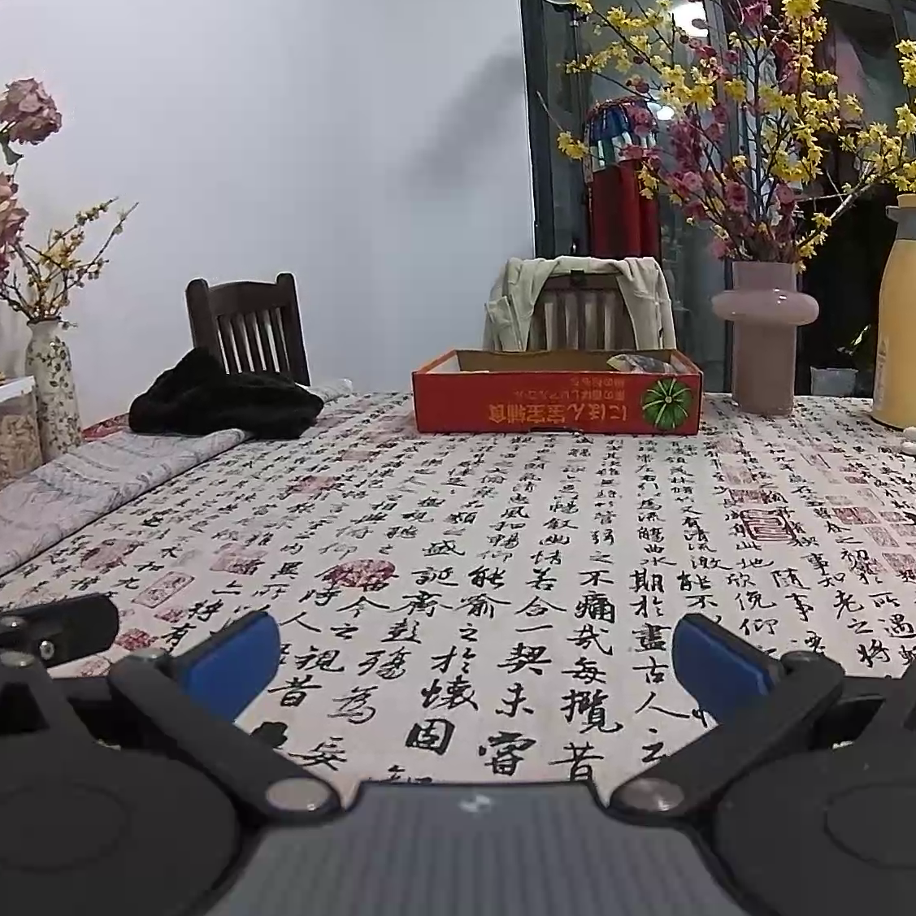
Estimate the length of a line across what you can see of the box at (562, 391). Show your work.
Physical span: about 32.5 cm
Edge pixels: (414, 390), (701, 392)
Span in pixels = sqrt((701 - 414)^2 + (392 - 390)^2) = 287 px
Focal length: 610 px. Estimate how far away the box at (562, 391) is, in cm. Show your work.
Distance = focal length * physical span / span in pixels = 610 * 32.5 / 287 = 69.1 cm
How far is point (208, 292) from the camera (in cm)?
112.8
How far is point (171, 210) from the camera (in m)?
1.014
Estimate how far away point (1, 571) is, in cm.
35.3
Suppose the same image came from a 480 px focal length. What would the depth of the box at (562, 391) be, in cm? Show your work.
Distance = focal length * physical span / span in pixels = 480 * 32.5 / 287 = 54.4 cm
